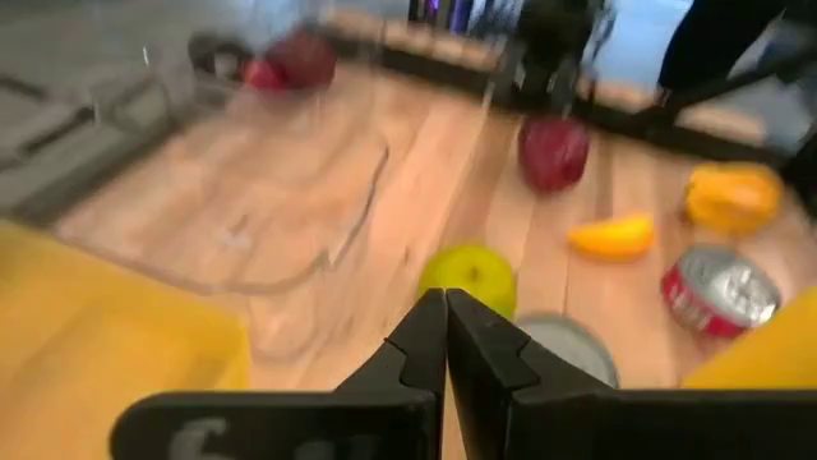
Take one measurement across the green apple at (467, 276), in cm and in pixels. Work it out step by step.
True size ≈ 6.6 cm
Edges: (426, 266), (515, 288)
Size in pixels = sqrt((515 - 426)^2 + (288 - 266)^2) = 92 px
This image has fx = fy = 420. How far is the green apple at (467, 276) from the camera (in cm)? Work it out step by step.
Distance = focal length * true size / size in pixels = 420 * 6.6 / 92 = 30.1 cm
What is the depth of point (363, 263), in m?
0.37
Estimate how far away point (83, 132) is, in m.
0.42
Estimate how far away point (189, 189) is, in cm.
41.0
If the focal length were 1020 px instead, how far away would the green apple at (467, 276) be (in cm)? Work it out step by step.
Distance = focal length * true size / size in pixels = 1020 * 6.6 / 92 = 73.2 cm
